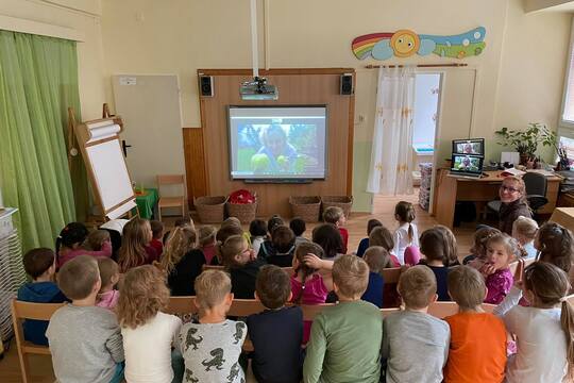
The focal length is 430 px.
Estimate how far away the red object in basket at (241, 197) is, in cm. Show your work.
Edges: (228, 198), (255, 198)
Actual size ≈ 37.5 cm
Size in the image = 255 - 228 = 27 px
Distance = focal length × actual size / size in the image = 430 × 37.5 / 27 = 597.2 cm
